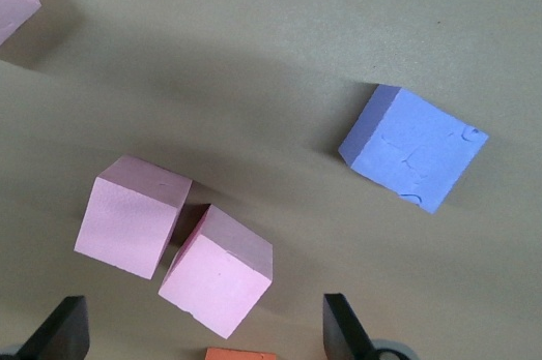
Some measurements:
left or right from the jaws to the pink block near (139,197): Left.
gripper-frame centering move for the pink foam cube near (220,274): Right: 4 millimetres, down: 37 millimetres.
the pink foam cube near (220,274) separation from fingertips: 118 millimetres.
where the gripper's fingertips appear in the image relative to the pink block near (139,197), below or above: Below.
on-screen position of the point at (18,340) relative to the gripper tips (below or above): Below.
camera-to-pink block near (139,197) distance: 270 millimetres.
